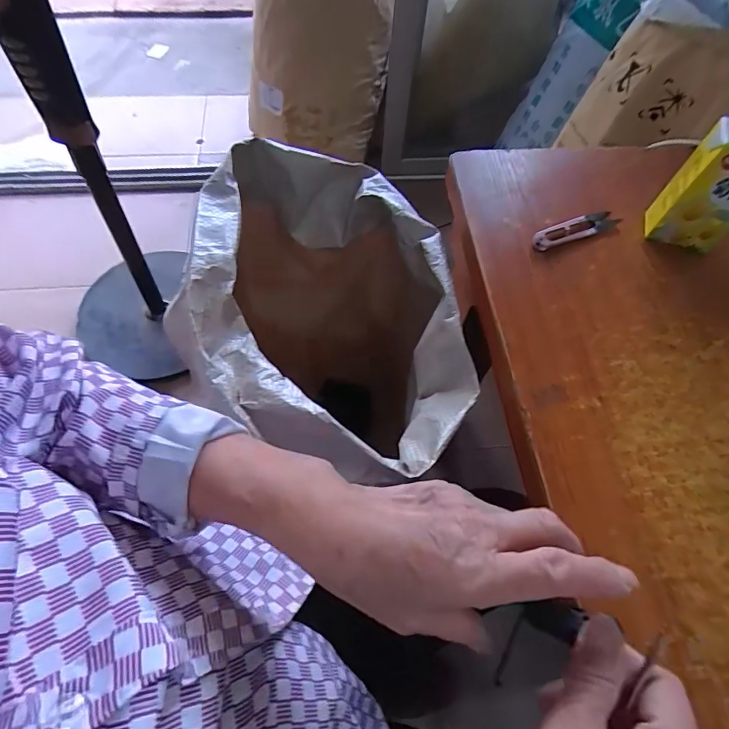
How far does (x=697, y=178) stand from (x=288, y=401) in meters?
0.41

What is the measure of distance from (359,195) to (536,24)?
870mm

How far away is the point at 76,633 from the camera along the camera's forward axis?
0.20 m

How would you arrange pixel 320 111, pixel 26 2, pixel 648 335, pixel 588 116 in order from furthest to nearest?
1. pixel 320 111
2. pixel 588 116
3. pixel 26 2
4. pixel 648 335

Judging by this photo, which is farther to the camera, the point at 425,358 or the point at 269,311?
the point at 269,311

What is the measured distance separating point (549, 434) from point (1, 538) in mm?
339

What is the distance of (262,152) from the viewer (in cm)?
50.4

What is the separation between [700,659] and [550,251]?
1.103 ft

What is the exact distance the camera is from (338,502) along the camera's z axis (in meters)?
0.24

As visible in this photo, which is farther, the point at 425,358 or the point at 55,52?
the point at 55,52

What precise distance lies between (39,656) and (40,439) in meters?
0.11

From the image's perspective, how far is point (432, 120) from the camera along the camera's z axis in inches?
48.11

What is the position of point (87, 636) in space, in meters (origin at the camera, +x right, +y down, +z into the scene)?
(-0.121, 0.119, 0.195)

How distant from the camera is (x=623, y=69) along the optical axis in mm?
624

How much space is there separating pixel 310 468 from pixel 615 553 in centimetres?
22.9

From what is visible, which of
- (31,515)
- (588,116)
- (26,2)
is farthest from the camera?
(588,116)

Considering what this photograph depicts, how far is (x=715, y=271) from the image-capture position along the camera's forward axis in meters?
0.46

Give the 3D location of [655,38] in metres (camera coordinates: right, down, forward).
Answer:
(0.381, -0.425, 0.584)

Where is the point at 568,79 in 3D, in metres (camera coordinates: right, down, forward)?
(0.419, -0.585, 0.917)

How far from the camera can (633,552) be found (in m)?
0.32

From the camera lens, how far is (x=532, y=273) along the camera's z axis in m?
0.42

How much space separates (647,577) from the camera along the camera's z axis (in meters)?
0.31

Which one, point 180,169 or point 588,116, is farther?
point 180,169
